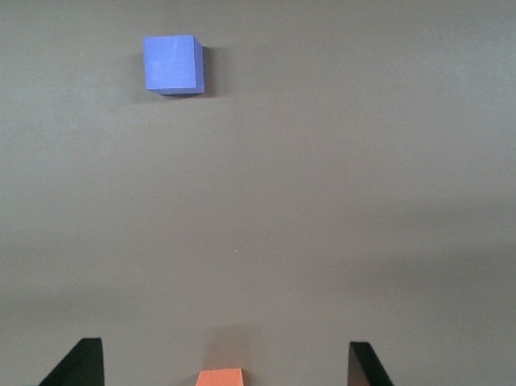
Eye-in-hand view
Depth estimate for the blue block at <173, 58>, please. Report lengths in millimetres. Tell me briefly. The camera sees the blue block at <173, 58> at a depth of 481 millimetres.
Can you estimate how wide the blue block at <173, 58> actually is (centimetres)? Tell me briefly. For the blue block at <173, 58>, the width is 7 centimetres.
